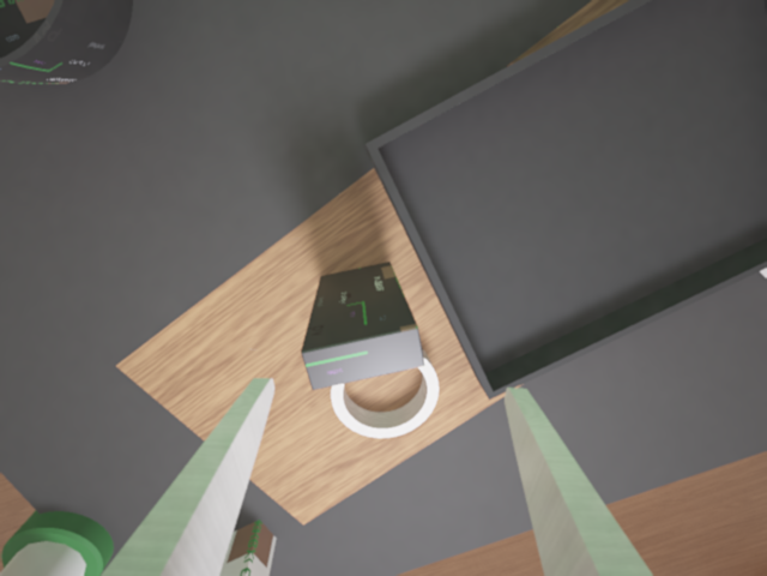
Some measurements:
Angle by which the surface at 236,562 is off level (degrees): 90
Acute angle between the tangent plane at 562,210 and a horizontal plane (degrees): 0
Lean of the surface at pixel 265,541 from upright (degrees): 0
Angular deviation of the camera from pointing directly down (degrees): 19
